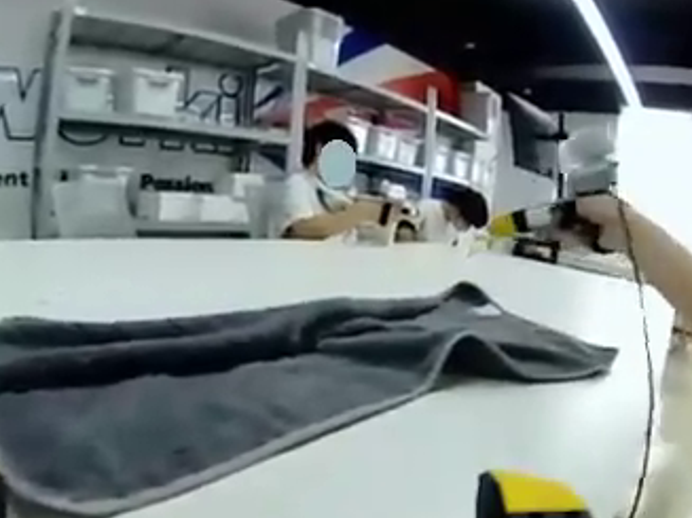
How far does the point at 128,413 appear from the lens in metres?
0.247

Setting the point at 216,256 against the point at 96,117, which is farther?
the point at 96,117

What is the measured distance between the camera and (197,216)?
2427 millimetres

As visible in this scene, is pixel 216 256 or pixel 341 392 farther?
pixel 216 256

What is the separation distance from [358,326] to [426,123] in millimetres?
3920

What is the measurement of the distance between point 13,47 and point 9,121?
47.2cm

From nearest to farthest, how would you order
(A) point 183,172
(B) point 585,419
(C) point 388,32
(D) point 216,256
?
(B) point 585,419 < (D) point 216,256 < (A) point 183,172 < (C) point 388,32

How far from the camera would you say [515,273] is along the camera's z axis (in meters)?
1.287

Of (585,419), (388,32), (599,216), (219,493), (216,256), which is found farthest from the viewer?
(388,32)

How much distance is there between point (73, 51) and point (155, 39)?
0.538 m

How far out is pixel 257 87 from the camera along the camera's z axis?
3229 millimetres

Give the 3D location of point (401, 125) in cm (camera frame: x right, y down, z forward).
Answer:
(61.6, -140.6, 459.4)

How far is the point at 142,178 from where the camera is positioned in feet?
8.838

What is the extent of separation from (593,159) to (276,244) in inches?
39.93

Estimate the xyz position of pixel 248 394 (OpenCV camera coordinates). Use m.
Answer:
(-0.069, 0.098, 0.307)

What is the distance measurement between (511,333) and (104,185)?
1.592 m

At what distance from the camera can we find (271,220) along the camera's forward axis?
6.201ft

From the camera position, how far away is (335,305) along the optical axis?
1.511ft

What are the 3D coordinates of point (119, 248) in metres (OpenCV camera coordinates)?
(-0.534, -0.029, 0.963)

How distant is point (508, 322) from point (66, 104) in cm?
216.4

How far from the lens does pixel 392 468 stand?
252 millimetres

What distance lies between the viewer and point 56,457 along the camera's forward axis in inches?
7.14

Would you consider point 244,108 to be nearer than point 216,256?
No
